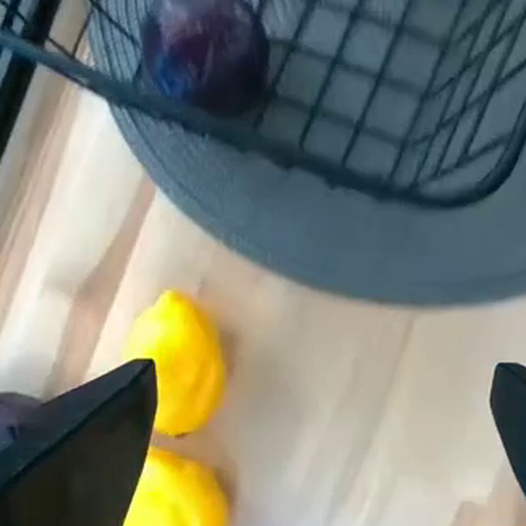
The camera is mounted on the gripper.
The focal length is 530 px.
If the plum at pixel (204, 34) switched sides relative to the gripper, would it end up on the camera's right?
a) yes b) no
a)
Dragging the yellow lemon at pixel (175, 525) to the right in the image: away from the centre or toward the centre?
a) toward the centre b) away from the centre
a)
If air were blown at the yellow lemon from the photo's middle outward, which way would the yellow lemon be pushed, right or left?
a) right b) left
b)
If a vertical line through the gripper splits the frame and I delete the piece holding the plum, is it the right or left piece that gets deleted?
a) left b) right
a)
